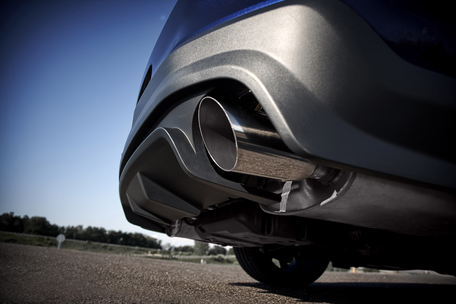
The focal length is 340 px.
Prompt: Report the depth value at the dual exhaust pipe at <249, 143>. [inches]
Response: 15.9 inches.

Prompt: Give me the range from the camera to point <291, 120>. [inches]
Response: 14.5 inches.

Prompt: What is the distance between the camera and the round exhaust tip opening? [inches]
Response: 17.9 inches.

